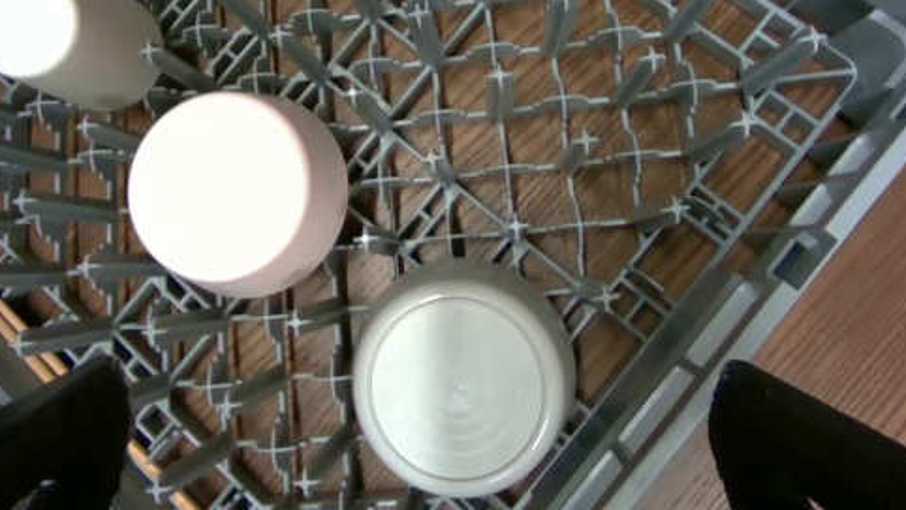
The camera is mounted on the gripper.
The distance between the lens and the small white cup located at 61,32 is 306mm.
Relative to my fingers, the small white cup located at 61,32 is on my left.
